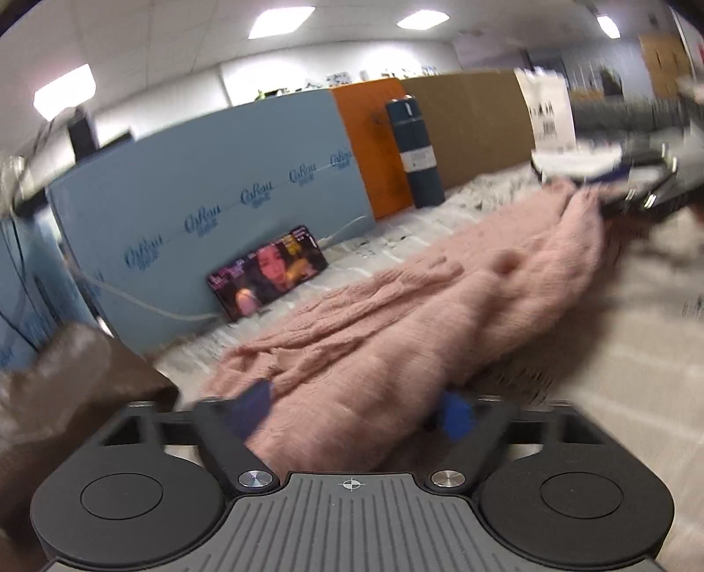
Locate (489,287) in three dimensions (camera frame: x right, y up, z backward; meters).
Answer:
(0.069, 0.007, -0.158)

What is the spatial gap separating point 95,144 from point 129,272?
19.8 centimetres

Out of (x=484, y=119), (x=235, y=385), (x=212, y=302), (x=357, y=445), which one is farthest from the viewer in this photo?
(x=484, y=119)

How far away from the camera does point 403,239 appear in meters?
0.437

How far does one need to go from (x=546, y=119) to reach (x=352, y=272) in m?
0.904

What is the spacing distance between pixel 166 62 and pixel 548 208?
12.657 ft

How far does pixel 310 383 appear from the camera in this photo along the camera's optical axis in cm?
21.5

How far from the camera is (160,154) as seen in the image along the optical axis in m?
0.317

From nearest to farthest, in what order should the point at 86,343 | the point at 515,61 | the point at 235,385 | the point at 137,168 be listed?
the point at 235,385, the point at 86,343, the point at 137,168, the point at 515,61

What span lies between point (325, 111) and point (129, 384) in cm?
48.6

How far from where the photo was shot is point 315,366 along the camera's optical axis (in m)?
0.227

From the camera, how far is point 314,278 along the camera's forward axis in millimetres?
440

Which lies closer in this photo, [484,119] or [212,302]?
[212,302]

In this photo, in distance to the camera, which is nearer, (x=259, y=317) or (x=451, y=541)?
(x=451, y=541)

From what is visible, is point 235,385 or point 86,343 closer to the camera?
point 235,385

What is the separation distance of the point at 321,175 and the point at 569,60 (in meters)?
6.324

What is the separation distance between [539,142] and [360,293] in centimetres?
95.5

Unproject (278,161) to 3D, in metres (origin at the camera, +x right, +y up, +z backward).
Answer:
(-0.110, 0.202, -0.432)

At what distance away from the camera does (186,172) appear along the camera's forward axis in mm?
344

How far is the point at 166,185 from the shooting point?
33.0cm

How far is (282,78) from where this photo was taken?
346.7 cm

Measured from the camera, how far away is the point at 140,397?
194 millimetres

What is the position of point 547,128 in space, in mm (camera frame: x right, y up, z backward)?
(611, 551, -805)
